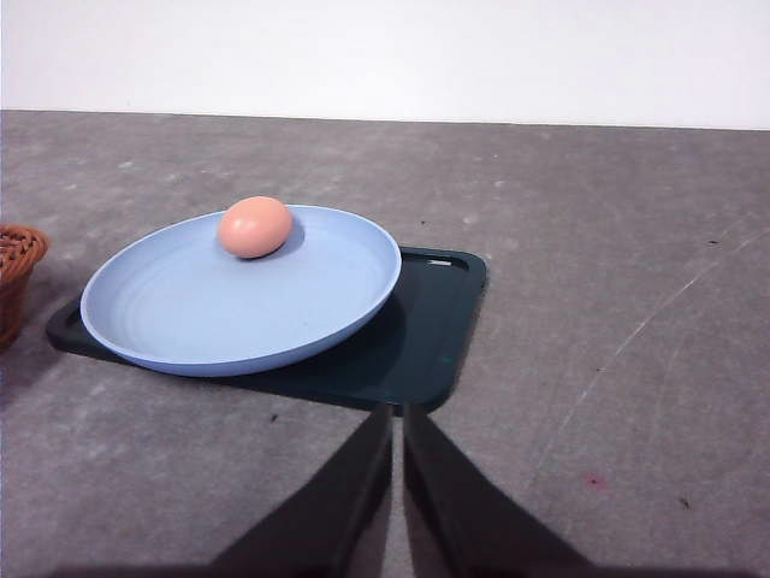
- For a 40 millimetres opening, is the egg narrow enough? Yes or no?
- no
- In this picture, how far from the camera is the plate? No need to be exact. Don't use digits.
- three hundred fifty-two millimetres
